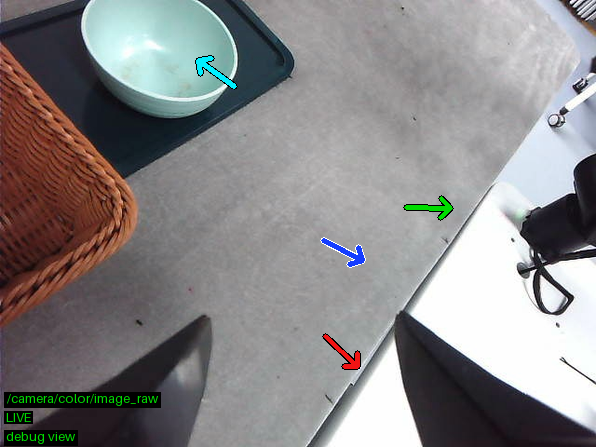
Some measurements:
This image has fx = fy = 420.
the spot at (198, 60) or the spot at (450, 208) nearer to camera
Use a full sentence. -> Of the spot at (198, 60) and the spot at (450, 208), the shallower in depth is the spot at (198, 60).
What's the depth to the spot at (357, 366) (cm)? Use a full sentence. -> The distance between the lens and the spot at (357, 366) is 36.2 cm.
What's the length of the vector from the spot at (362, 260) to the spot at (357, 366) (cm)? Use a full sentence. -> Between the spot at (362, 260) and the spot at (357, 366), the distance is 9.9 cm.
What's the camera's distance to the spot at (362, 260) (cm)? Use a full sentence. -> The estimated depth of the spot at (362, 260) from the camera is 40.9 cm.
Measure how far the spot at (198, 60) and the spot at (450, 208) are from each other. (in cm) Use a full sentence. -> The direct distance between the spot at (198, 60) and the spot at (450, 208) works out to 31.2 cm.
